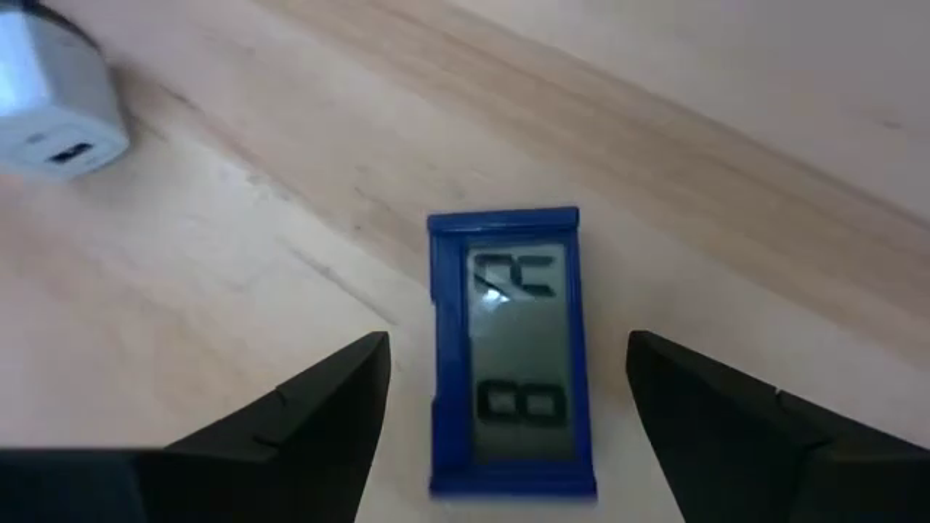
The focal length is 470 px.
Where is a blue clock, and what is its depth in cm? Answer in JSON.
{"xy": [512, 419], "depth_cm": 9.6}
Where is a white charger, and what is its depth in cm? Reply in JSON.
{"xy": [63, 128], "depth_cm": 11.7}
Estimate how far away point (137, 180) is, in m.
0.13
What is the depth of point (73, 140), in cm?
12.1
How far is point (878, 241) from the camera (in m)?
0.11
